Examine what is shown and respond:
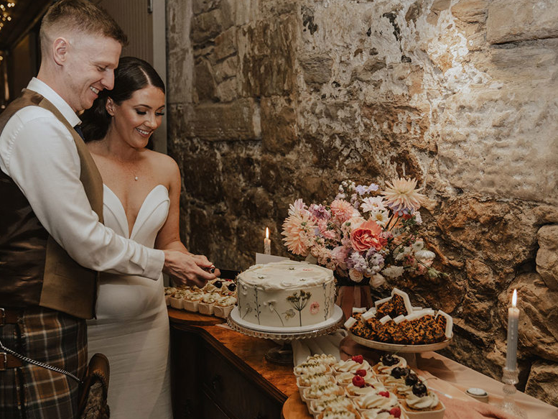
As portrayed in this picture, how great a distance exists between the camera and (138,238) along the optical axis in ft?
8.13

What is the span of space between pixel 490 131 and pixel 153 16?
307 cm

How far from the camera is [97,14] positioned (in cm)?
187

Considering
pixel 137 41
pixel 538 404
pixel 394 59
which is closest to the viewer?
pixel 538 404

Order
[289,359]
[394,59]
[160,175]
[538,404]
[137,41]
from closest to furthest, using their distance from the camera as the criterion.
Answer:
[538,404] < [289,359] < [394,59] < [160,175] < [137,41]

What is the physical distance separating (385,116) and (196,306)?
1.21 m

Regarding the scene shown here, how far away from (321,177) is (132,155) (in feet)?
3.06

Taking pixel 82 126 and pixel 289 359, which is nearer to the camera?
pixel 289 359

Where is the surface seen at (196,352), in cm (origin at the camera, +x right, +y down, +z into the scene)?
(-38, 65, 248)

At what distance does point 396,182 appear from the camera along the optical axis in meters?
1.95

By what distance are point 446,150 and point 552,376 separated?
0.83 m

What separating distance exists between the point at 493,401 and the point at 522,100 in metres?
0.93

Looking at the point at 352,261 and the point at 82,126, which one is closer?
the point at 352,261

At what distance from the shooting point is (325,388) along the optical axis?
5.06 feet

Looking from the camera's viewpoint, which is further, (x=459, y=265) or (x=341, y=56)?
(x=341, y=56)

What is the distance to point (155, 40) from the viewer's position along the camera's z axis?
4152mm

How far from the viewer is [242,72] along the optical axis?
332 centimetres

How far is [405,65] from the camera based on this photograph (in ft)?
7.19

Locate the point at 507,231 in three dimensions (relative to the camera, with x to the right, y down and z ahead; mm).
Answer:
(756, 74, 1833)

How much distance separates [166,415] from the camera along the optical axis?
101 inches

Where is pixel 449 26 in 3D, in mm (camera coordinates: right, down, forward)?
(612, -659, 1980)

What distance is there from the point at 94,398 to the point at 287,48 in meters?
1.98

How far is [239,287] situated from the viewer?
194 cm
